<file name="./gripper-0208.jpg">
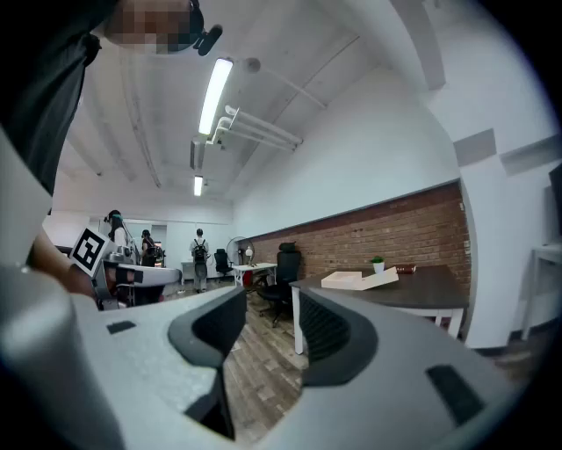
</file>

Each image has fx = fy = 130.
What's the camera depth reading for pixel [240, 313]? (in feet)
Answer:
~0.3 ft
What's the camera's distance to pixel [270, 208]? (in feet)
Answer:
~9.4 ft
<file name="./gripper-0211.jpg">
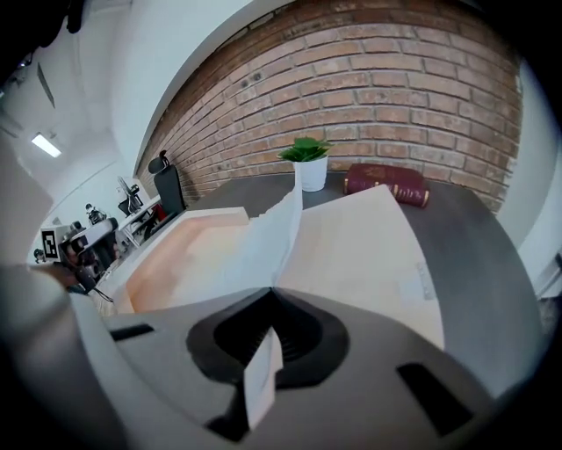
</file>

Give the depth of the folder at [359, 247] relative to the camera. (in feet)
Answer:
~0.5 ft
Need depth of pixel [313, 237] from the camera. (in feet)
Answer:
~0.7 ft
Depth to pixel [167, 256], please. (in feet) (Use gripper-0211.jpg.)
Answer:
~0.9 ft
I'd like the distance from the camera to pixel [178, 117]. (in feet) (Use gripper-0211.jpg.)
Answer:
~2.3 ft
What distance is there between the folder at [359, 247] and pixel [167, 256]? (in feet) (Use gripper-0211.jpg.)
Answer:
~1.3 ft
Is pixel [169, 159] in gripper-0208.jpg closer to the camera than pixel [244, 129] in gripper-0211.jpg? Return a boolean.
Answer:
False
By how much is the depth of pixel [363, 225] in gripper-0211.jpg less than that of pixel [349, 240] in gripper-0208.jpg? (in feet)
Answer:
4.4 ft
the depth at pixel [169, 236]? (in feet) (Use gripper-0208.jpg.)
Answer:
~13.0 ft
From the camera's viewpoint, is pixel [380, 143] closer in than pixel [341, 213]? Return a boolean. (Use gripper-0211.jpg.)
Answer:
False
